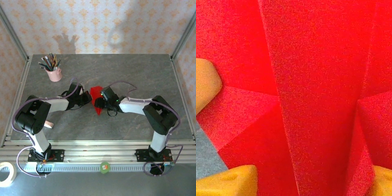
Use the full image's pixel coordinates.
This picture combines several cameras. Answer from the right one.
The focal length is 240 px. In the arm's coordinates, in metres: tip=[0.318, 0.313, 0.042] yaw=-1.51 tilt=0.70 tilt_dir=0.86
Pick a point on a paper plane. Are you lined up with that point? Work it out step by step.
Paper plane: pixel (344, 35)
Spot straight below the gripper: (319, 172)
Error right in the picture ≈ 0.012 m
Error up in the picture ≈ 0.055 m
Picture right, in the arm's axes = (cos(yaw), sin(yaw)) = (cos(-1.51), sin(-1.51)) = (0.061, -0.998)
Picture up, in the arm's axes = (-sin(yaw), cos(yaw)) = (0.998, 0.061)
Move = error right × picture right + error up × picture up = 0.012 × (0.061, -0.998) + 0.055 × (0.998, 0.061) = (0.056, -0.009) m
Target = tip + move = (0.318, 0.313) + (0.056, -0.009) = (0.374, 0.304) m
Distance to move = √(0.056² + (-0.009)²) = 0.057 m
Lined up (within 0.02 m)? 0.057 ≥ 0.02, so no
